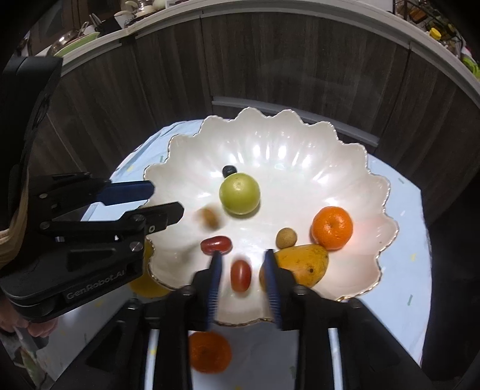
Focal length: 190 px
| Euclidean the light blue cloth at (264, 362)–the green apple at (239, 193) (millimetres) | 182 |
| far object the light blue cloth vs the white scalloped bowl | white scalloped bowl |
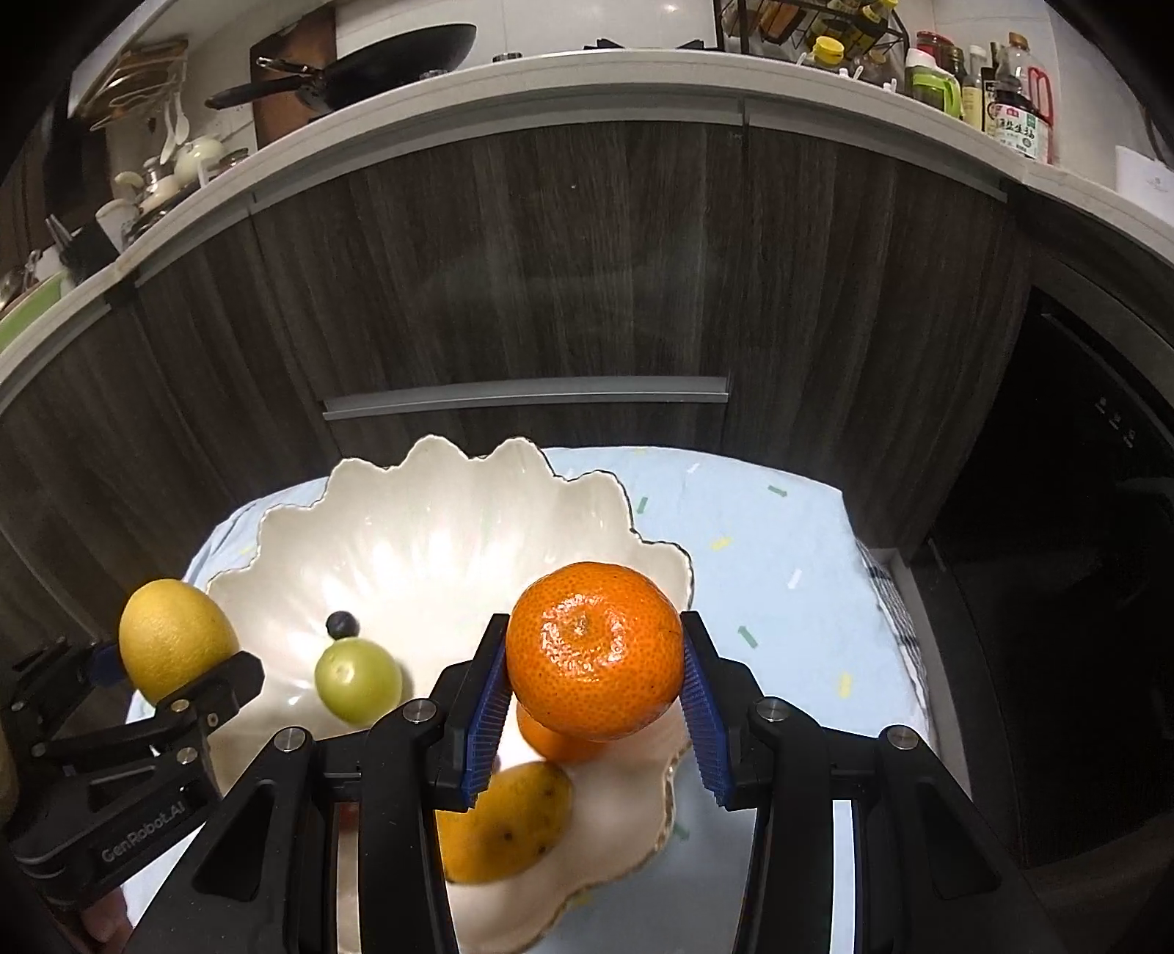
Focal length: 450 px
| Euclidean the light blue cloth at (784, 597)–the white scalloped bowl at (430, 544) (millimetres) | 222 |
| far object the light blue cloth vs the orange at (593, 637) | light blue cloth |
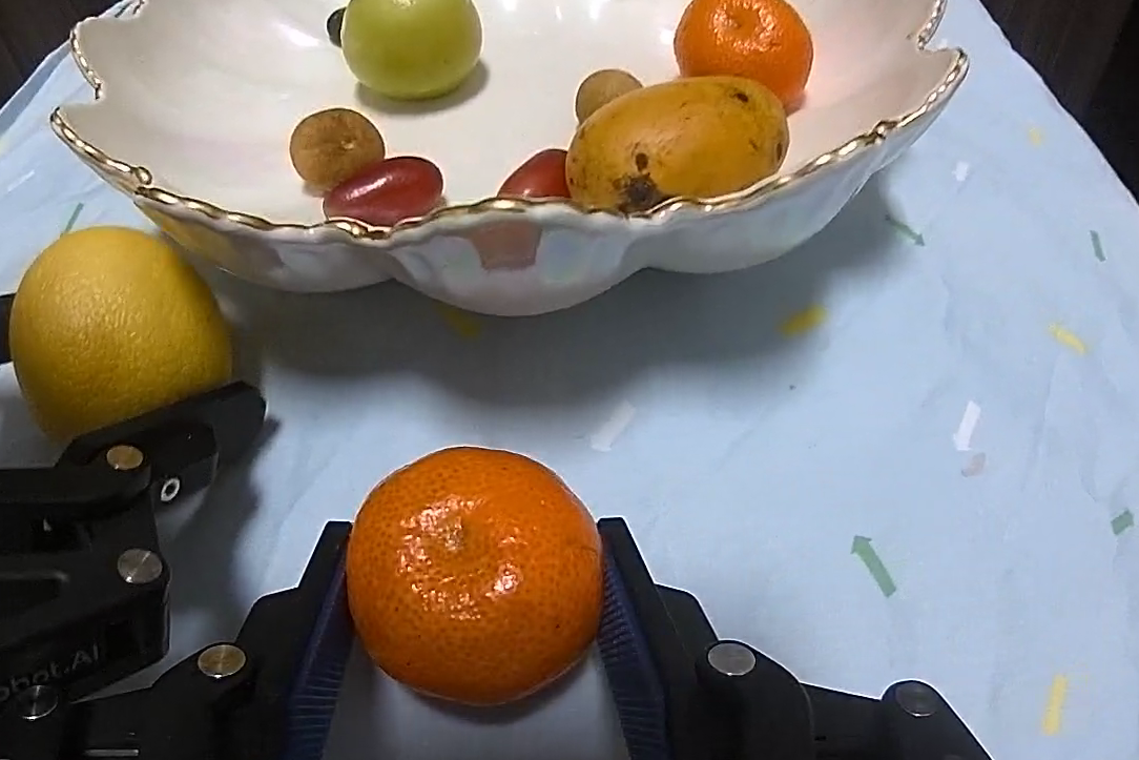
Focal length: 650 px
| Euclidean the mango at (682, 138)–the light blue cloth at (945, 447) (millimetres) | 101 |
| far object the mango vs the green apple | green apple |
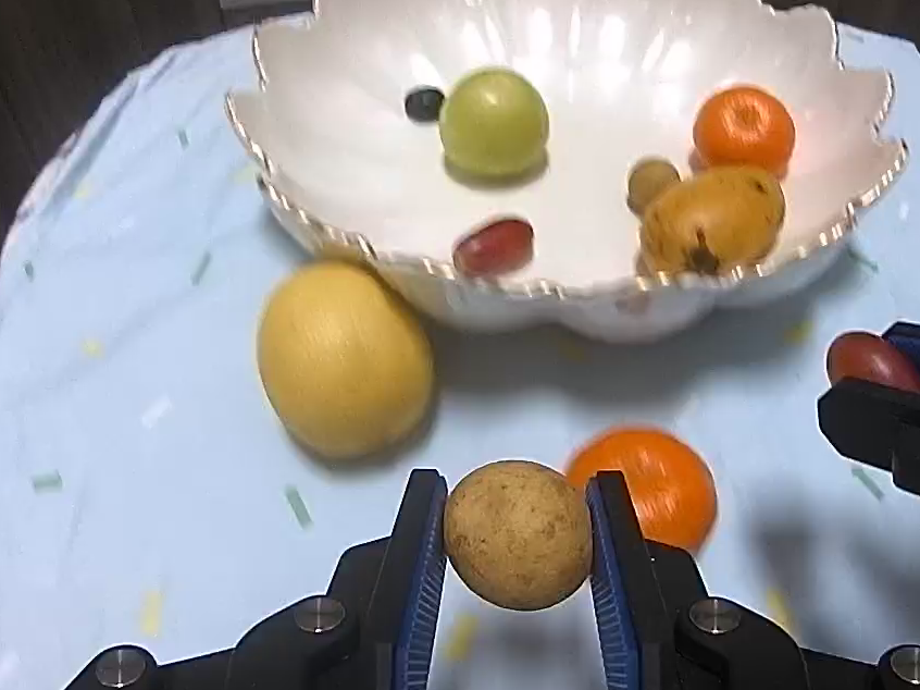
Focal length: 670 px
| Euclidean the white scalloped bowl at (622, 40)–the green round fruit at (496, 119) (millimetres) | 129 |
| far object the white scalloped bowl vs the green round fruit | white scalloped bowl |
